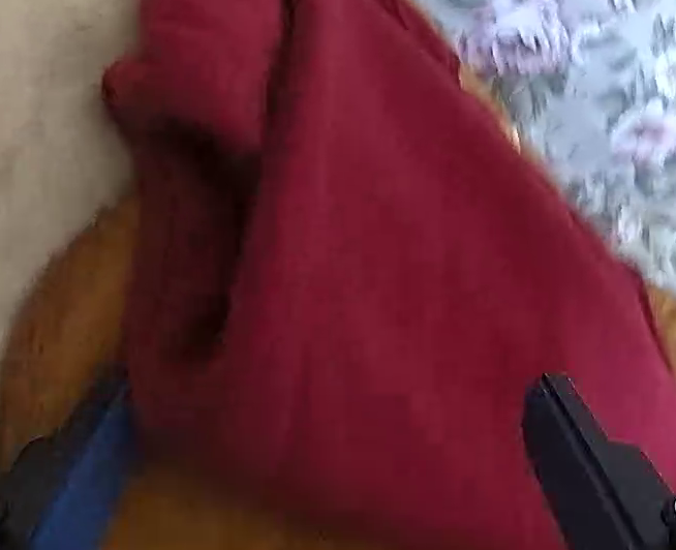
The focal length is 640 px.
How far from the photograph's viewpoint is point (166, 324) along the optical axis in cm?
11.8

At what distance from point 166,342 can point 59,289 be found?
22 mm

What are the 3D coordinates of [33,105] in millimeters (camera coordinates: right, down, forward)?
(-62, -33, 115)

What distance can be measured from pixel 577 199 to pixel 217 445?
1.634ft

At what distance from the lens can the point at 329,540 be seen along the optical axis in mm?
144

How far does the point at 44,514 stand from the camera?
0.07 m

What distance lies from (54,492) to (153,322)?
0.05 metres

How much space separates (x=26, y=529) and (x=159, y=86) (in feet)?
0.30

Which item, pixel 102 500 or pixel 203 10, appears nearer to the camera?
pixel 102 500

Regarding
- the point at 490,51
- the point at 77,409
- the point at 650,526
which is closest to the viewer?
the point at 650,526

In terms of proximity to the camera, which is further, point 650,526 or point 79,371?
point 79,371

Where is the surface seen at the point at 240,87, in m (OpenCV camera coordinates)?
(-0.021, -0.040, 0.132)

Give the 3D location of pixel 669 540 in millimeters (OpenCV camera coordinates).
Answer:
(44, 36, 72)

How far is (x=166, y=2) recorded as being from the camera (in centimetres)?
13.4

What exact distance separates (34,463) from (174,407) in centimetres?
2.9

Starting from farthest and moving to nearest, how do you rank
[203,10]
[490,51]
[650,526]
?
1. [490,51]
2. [203,10]
3. [650,526]

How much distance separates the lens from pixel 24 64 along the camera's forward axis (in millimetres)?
116

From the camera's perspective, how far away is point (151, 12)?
0.438 ft

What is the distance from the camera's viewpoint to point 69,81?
12.6cm

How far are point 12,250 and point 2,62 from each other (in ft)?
0.13

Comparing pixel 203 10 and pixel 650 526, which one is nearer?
pixel 650 526

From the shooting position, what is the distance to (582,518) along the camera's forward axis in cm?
8.7

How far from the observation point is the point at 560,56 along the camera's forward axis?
443 mm
